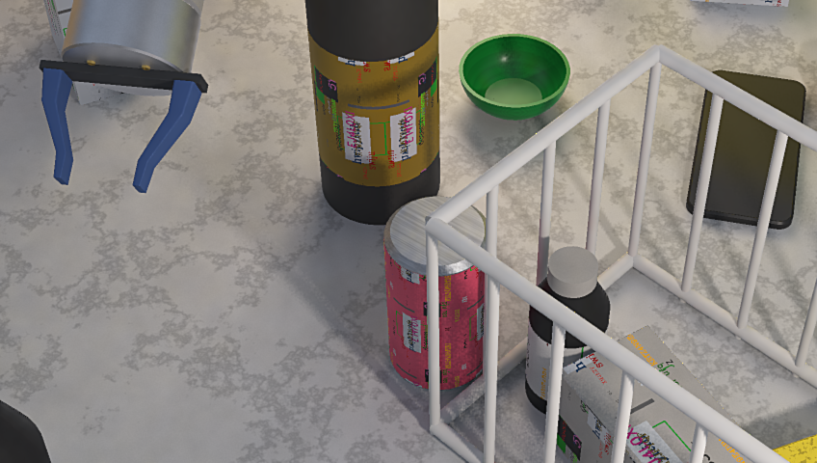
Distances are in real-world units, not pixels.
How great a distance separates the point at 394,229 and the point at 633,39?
391mm

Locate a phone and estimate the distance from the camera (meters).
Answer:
(749, 153), 1.136 meters

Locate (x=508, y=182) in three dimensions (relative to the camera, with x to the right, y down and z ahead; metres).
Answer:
(0.074, -0.036, 1.133)

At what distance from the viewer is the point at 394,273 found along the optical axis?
36.79 inches

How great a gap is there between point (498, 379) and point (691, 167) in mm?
251

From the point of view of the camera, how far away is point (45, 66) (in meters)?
0.909

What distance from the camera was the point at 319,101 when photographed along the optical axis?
3.438 feet

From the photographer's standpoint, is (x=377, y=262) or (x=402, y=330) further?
(x=377, y=262)

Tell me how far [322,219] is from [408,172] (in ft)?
0.263

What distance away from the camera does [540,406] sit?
0.987 m

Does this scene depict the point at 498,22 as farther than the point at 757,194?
Yes

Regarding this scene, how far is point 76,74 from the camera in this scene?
0.909 m

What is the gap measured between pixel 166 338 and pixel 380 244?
16.6cm

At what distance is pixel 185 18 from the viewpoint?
0.899 metres

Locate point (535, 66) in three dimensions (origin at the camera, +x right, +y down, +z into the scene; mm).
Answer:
(99, -130, 1202)

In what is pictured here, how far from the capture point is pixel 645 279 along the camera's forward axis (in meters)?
1.065

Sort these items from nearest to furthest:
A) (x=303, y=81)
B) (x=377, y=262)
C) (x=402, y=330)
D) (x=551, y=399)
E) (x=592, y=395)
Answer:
(x=551, y=399), (x=592, y=395), (x=402, y=330), (x=377, y=262), (x=303, y=81)

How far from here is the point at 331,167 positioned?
1.084 metres
